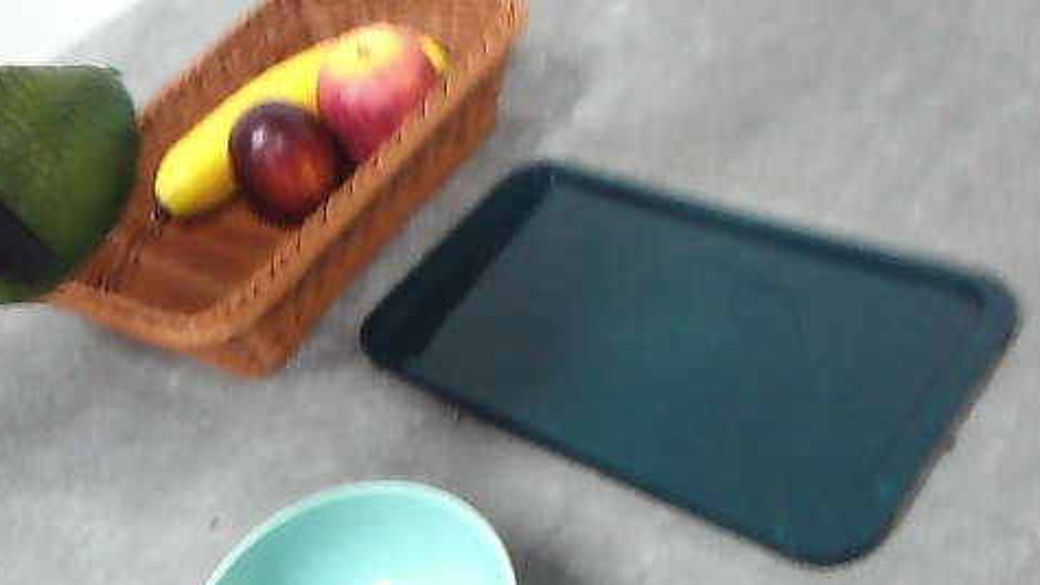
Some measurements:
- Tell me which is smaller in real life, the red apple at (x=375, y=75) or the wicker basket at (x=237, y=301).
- The red apple.
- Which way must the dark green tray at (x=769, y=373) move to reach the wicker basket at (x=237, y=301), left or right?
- Left.
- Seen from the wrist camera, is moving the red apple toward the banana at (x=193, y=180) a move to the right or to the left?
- Left.
